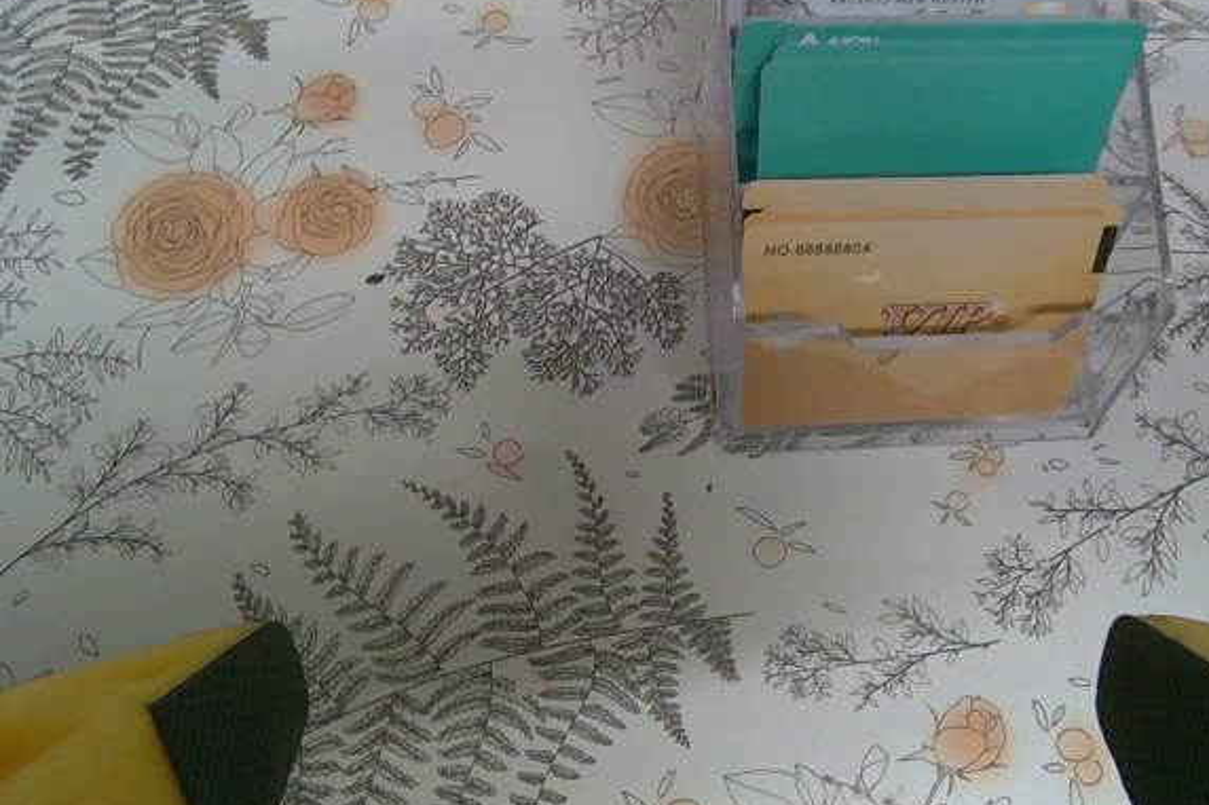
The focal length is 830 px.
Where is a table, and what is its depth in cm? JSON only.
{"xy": [318, 484], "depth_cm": 21.4}
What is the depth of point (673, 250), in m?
0.24
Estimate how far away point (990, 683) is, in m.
0.20
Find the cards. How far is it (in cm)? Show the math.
Location: (941, 104)
Edges: (736, 102), (1123, 96)
Span in pixels = √((1123 − 736)² + (102 − 96)²) = 387 px
Physical span ≈ 9.2 cm
Distance = focal length × physical span ÷ span in pixels = 830 × 9.2 ÷ 387 = 19.7 cm
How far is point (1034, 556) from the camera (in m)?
0.21
